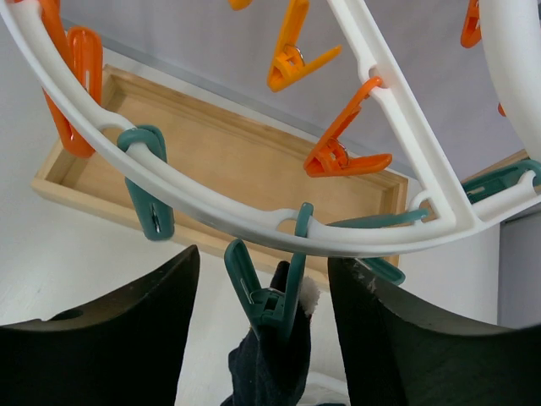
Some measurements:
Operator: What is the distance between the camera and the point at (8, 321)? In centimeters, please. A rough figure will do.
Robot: Approximately 44 centimeters
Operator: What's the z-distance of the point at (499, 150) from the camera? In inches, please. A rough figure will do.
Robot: Approximately 23 inches
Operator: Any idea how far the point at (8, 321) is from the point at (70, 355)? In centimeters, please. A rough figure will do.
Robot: Approximately 52 centimeters
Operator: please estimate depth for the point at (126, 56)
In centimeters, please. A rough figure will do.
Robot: Approximately 64 centimeters
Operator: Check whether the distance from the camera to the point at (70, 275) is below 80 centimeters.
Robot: Yes
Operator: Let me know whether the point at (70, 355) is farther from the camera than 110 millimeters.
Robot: No
